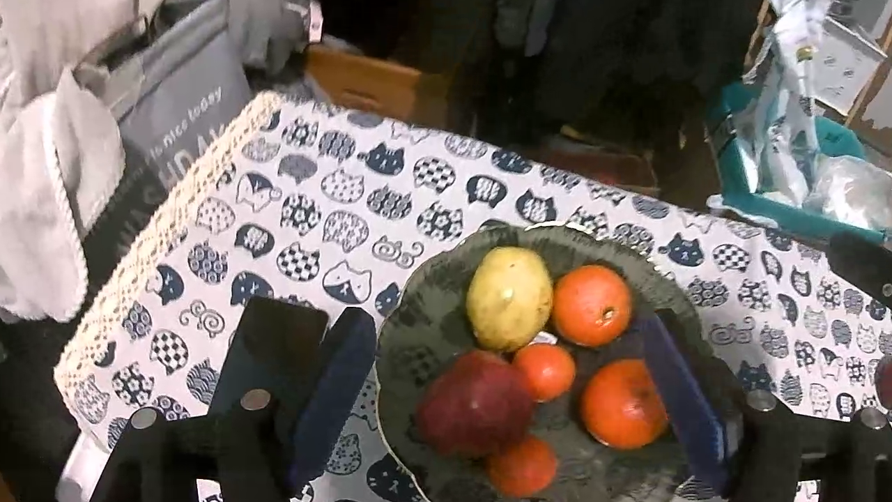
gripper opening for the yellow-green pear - 6.4 cm
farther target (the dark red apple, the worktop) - the worktop
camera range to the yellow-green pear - 29.2 cm
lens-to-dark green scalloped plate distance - 23.3 cm
